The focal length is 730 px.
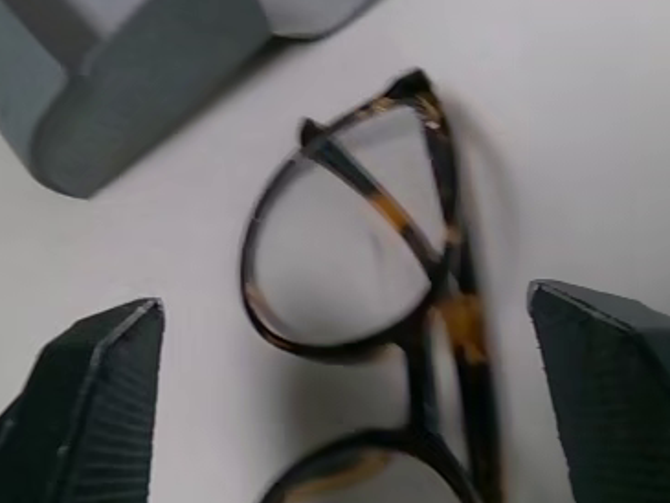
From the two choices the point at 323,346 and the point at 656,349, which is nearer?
the point at 656,349

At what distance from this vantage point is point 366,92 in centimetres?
17.5

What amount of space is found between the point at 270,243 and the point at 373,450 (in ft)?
0.163

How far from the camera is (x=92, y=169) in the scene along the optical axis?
162mm

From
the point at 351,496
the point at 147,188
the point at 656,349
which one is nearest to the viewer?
the point at 656,349

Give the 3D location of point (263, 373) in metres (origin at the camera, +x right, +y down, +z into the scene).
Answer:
(-0.014, 0.024, 0.145)

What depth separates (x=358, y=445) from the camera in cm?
13.6

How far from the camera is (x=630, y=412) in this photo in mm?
77

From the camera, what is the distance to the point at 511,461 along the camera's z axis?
0.443 feet

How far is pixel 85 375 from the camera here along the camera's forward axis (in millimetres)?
72

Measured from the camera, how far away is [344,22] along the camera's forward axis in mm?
183

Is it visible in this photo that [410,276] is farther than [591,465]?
Yes

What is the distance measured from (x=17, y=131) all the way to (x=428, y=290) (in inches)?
3.60

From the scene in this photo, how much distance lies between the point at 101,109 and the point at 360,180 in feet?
0.190

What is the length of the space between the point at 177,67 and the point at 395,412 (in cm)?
8.7

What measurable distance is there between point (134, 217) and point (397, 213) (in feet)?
0.194

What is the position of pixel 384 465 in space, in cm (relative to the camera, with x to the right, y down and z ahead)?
(0.9, 3.9, 13.5)

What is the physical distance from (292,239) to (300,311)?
1.7cm

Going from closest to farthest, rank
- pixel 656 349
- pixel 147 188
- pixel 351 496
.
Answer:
pixel 656 349 → pixel 351 496 → pixel 147 188

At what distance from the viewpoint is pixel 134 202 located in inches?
6.54

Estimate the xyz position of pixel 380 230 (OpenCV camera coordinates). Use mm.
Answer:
(10, -5, 158)

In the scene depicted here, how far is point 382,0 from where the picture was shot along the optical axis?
18.6 centimetres

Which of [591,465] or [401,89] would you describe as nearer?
[591,465]
